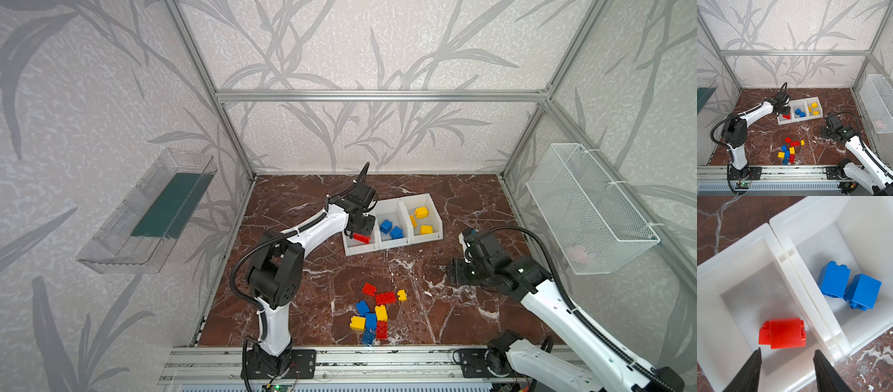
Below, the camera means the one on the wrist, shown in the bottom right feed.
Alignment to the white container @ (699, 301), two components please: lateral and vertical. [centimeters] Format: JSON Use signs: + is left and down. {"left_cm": 10.2, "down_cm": -2.2}
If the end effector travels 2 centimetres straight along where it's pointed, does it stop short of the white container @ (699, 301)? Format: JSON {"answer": true}
